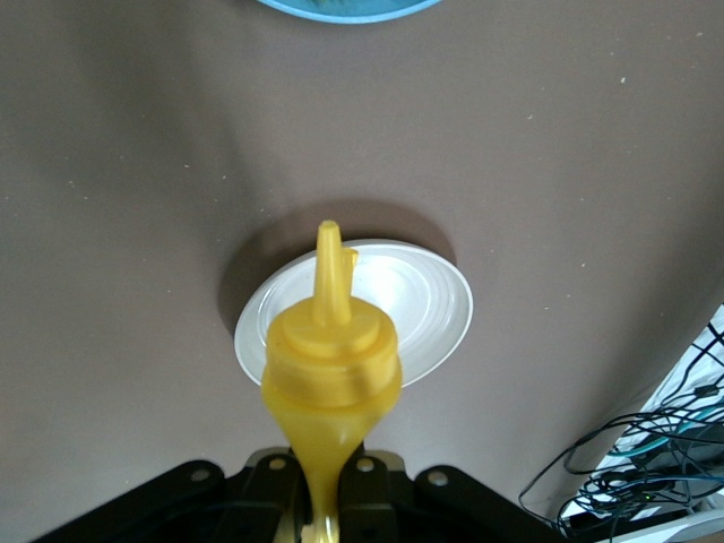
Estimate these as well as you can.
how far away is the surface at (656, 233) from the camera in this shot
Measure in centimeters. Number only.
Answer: 40.3
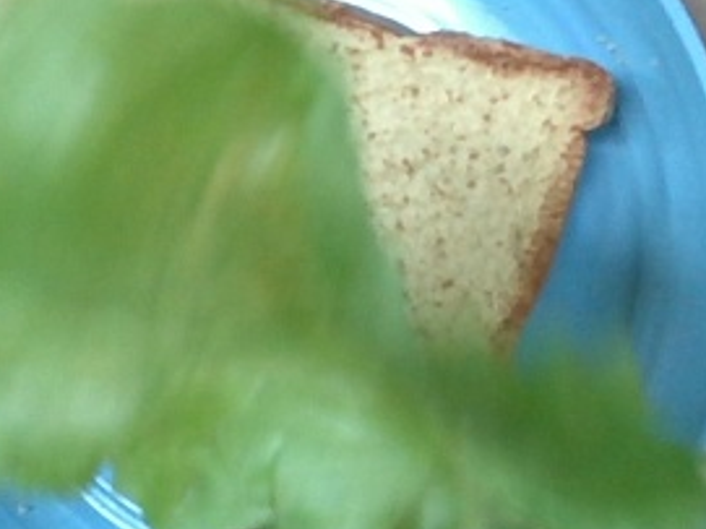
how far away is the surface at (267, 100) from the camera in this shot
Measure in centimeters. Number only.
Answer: 17.9
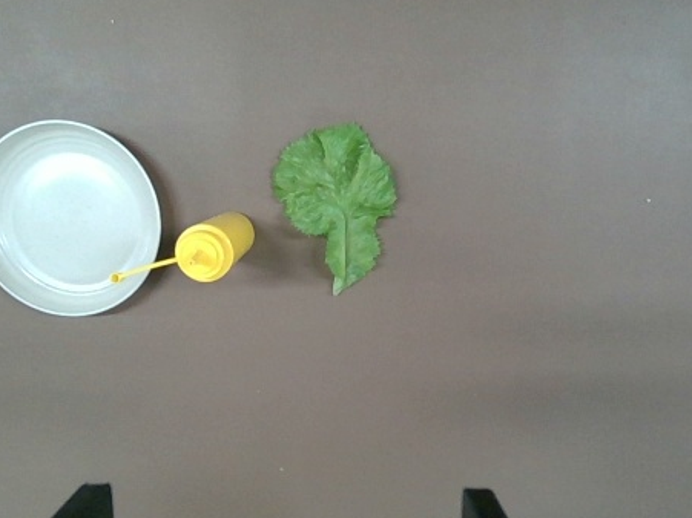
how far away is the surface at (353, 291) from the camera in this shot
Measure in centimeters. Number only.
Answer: 63.3
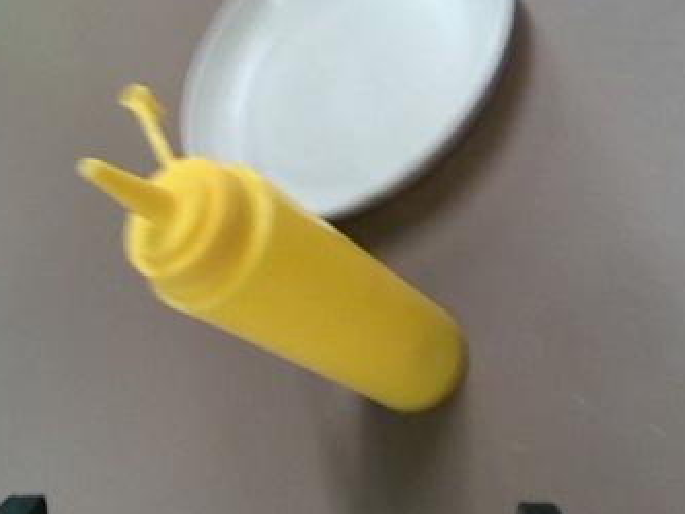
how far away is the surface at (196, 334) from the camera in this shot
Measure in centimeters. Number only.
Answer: 42.0
